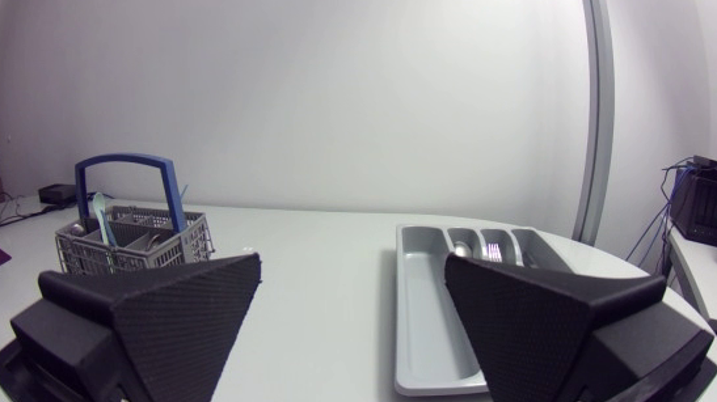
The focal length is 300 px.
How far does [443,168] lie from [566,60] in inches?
21.65

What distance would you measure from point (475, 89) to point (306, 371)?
76.6cm

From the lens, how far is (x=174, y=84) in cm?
73.4

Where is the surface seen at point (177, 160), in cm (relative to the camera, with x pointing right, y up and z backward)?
(-56.3, 12.0, -80.0)

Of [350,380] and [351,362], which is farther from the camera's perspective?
[351,362]

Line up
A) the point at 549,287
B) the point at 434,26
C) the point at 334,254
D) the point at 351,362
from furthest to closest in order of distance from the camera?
the point at 434,26 → the point at 334,254 → the point at 351,362 → the point at 549,287

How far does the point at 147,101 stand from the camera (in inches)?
29.40

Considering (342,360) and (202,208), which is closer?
(342,360)

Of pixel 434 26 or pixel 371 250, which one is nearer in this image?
pixel 371 250

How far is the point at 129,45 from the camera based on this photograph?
69.0cm

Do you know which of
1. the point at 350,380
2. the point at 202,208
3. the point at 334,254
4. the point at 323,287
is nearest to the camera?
the point at 350,380

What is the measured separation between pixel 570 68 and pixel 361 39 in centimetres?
66.2

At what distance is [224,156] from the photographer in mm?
796

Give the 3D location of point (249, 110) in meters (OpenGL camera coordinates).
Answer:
(-0.302, 0.248, -0.761)

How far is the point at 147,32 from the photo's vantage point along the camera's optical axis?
0.68m

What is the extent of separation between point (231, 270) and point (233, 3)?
89.3 cm

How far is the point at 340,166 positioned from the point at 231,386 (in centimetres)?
63.4

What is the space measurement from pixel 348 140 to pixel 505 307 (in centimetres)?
74.3

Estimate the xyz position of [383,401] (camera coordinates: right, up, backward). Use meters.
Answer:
(0.024, -0.193, -0.238)

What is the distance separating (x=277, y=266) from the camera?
499 millimetres

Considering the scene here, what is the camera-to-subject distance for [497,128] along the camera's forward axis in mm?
760

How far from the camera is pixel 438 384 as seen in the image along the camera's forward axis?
0.733 ft

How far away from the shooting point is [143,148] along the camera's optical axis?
2.595ft
